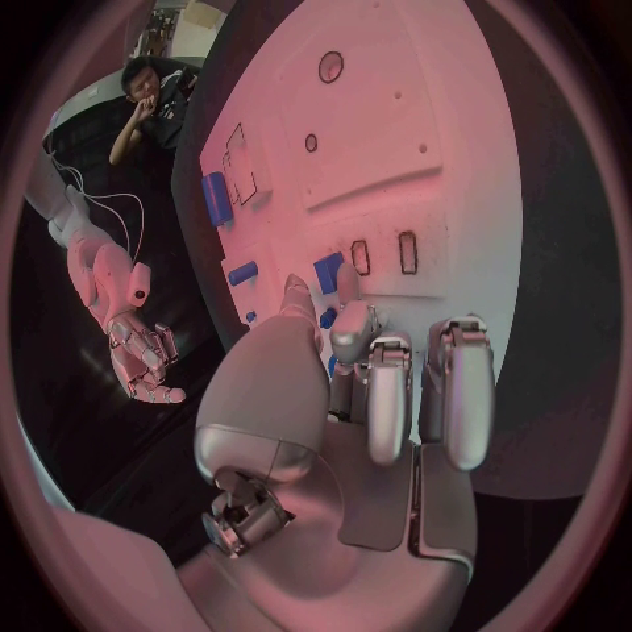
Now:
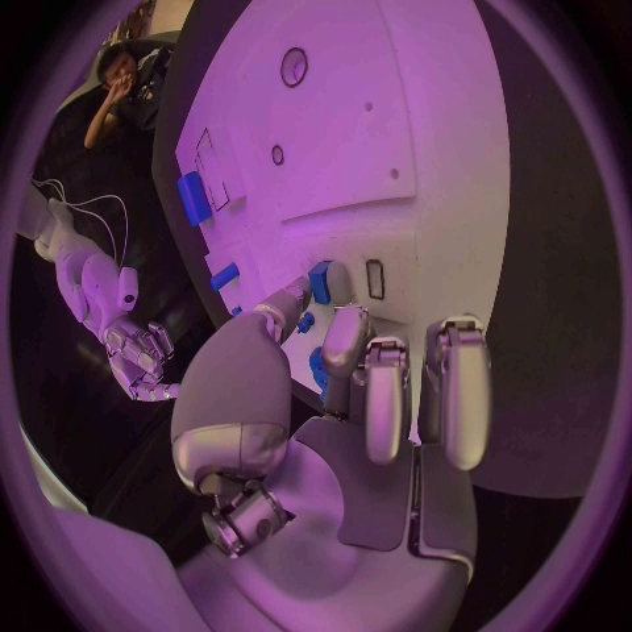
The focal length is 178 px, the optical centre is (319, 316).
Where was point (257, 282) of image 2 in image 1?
[276, 281]
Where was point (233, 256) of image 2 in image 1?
[253, 254]
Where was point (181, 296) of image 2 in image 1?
[189, 316]
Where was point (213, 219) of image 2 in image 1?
[234, 220]
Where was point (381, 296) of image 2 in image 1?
[413, 271]
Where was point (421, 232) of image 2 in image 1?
[449, 201]
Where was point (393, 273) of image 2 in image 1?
[425, 243]
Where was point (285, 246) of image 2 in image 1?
[312, 233]
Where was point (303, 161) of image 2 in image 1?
[337, 145]
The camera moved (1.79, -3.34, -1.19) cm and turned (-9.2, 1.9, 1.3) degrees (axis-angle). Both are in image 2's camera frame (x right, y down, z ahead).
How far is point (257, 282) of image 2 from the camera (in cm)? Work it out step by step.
Match in image 1: (276, 281)
Lens distortion: small
With the camera's turn undone = (276, 281) rotated by (9.2, -1.9, -1.3) degrees = (266, 251)
Parallax in y = 251 - 282 = -31 px
Pixels from centre = 251 - 316 = -65 px
Depth = (focal length * move down - pixels from centre * move ahead) / parallax = (178 * (-3.34) - (-65) * (-1.19)) / (-31) = (-594.52 - 77.35) / (-31) = -671.87 / (-31) = 21.7 cm
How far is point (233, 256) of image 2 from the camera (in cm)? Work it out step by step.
Match in image 1: (253, 254)
Lens distortion: too large to triangulate
Depth by eye ~ 21.2 cm
